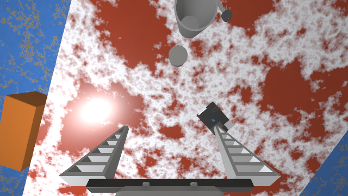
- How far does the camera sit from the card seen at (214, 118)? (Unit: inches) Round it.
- Roughly 12 inches.
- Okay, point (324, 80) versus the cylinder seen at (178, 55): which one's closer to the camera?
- Looks like the cylinder seen at (178, 55).
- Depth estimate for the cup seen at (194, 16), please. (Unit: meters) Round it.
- Maybe 0.27 meters.
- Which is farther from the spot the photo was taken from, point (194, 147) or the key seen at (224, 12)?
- Farther: point (194, 147)
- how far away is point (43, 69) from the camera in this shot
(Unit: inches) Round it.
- Its depth is about 41 inches.
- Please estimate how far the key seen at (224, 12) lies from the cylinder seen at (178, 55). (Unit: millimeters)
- I get 152 millimeters.
